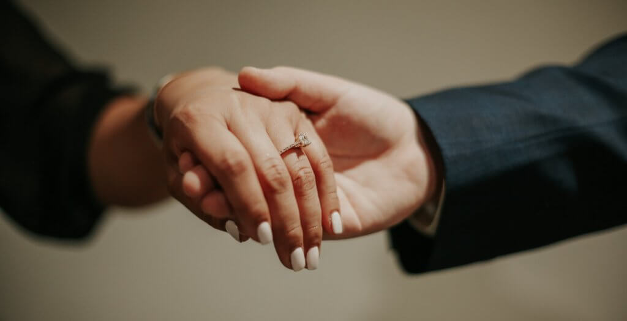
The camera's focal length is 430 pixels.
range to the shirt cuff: 0.251 m
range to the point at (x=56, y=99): 0.320 m
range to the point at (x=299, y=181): 0.175 m
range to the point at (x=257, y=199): 0.164 m
